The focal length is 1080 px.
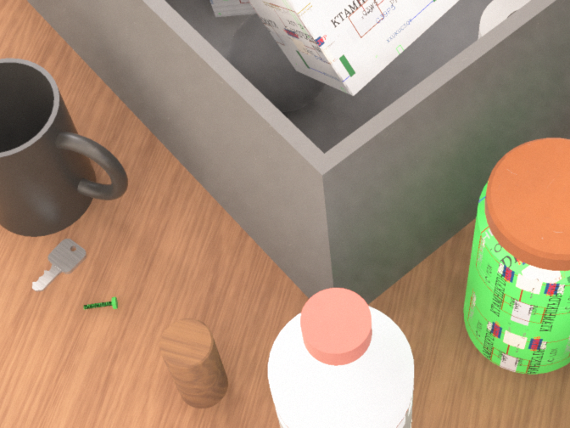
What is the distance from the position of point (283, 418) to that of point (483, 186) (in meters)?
0.212

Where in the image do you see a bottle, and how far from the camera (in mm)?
(341, 367), 458 mm

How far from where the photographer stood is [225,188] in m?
0.646

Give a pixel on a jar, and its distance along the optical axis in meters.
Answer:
(544, 253), 0.491 meters

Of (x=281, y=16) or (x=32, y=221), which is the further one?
(x=32, y=221)

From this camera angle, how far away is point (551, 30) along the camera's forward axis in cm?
54.8

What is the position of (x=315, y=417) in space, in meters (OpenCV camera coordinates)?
(0.013, 0.089, 0.475)

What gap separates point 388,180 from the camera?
21.18 inches

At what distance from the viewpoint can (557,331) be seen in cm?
55.3

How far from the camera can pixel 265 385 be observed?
0.620 metres

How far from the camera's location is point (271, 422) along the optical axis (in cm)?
60.8

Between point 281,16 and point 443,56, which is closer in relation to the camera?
point 281,16

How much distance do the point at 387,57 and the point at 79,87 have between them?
256 millimetres

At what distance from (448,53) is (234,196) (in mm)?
190

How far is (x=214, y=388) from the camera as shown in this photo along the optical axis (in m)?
0.597

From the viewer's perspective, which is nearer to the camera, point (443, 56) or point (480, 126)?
point (480, 126)

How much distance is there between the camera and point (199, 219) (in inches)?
26.71

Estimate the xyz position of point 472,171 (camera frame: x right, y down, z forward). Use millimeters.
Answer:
(106, -24, 606)

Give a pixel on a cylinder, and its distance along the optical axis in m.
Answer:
(194, 363), 0.563 m

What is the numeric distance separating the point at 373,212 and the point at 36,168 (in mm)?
203

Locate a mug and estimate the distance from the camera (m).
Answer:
[36, 170], 0.625 m
